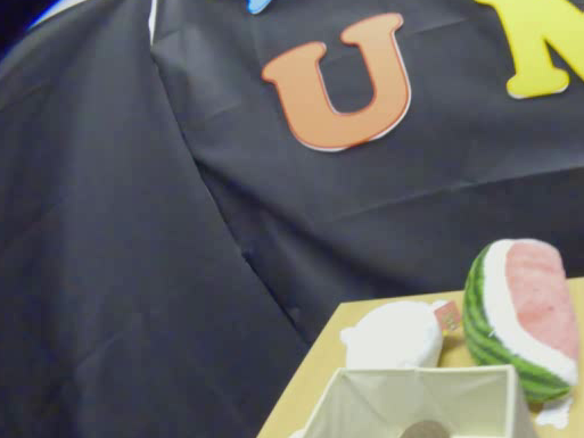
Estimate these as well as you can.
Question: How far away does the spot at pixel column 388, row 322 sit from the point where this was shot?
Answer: 479 millimetres

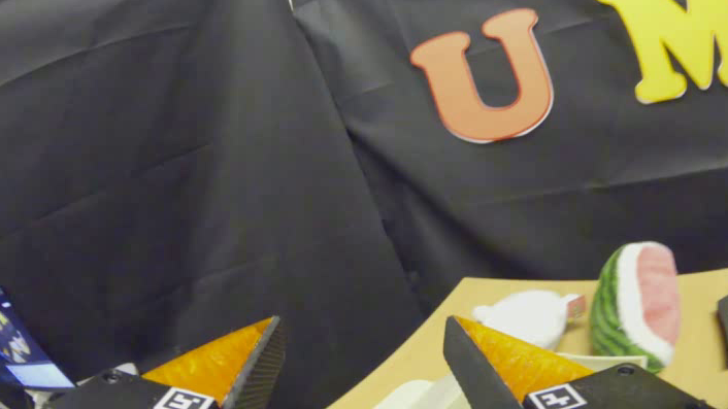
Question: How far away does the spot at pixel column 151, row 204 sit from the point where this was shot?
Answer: 695 millimetres

